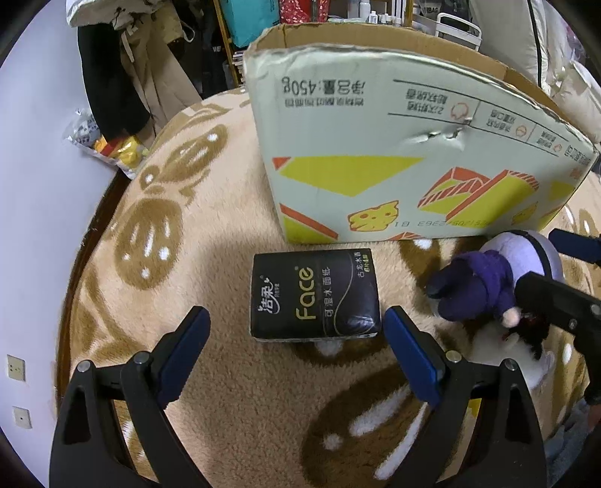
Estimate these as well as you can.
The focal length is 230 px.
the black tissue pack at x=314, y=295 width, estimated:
6 centimetres
